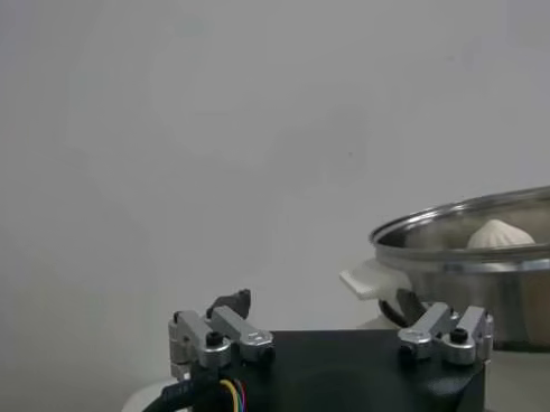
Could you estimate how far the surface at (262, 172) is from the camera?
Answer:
0.648 m from the camera.
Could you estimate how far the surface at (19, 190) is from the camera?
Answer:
0.628 m from the camera.
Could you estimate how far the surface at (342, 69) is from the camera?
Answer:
0.641 m from the camera.
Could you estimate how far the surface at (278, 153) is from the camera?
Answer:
0.647 m from the camera.
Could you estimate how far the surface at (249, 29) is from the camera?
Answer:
0.627 m from the camera.
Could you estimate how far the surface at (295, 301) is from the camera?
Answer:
0.670 m from the camera.
